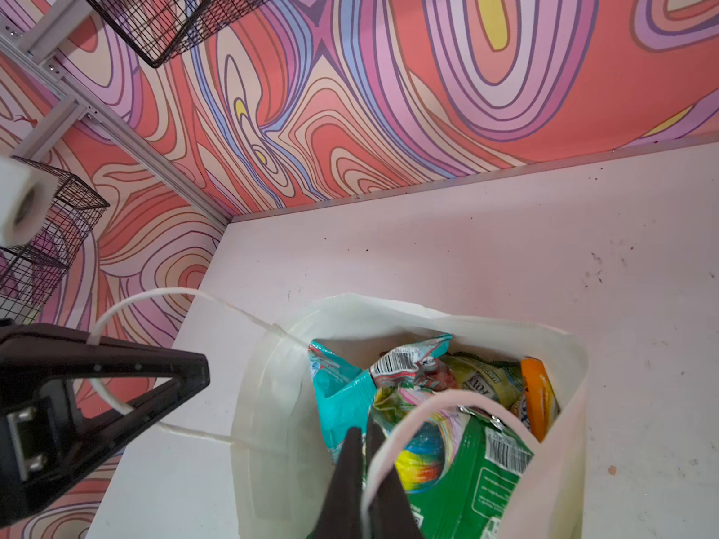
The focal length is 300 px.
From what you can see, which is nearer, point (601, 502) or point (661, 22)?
point (601, 502)

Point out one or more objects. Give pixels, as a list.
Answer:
- green pouch [472, 466]

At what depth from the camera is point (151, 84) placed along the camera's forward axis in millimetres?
582

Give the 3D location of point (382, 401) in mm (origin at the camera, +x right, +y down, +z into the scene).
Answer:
(16, 89, 217)

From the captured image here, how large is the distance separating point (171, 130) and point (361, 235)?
47.5 centimetres

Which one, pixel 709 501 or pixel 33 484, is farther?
pixel 709 501

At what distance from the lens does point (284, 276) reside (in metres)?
0.65

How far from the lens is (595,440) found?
31.3cm

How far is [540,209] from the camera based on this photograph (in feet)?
1.52

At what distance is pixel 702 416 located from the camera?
0.29 meters

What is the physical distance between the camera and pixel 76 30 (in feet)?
1.70

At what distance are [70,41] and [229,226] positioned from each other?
435mm

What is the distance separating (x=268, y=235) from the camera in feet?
2.45

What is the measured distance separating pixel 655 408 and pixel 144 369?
44.4cm

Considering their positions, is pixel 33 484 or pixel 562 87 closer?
pixel 33 484

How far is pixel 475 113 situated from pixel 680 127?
278 millimetres

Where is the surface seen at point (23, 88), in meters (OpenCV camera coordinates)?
(-0.613, -0.308, 0.554)

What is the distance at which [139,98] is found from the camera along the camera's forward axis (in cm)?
61.5
